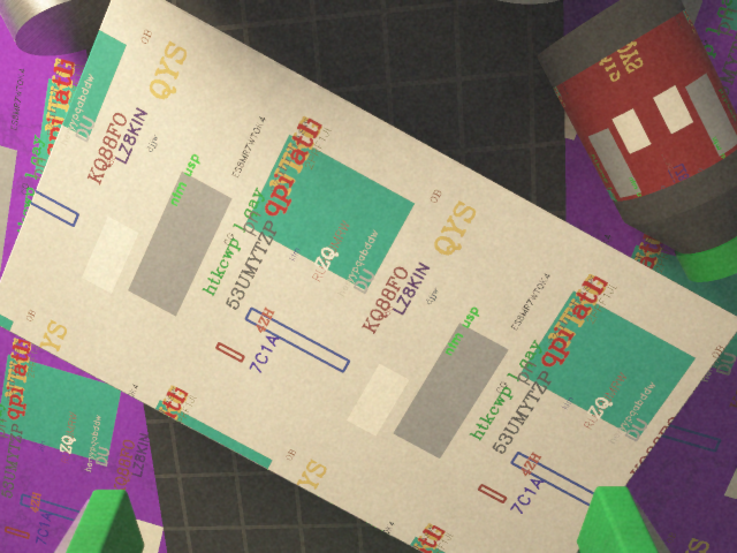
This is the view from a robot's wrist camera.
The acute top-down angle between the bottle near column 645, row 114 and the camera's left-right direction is 59°.
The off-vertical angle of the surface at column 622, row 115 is 53°.
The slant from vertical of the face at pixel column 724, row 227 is 58°.
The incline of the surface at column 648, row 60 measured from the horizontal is 2°.
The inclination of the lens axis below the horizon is 78°.
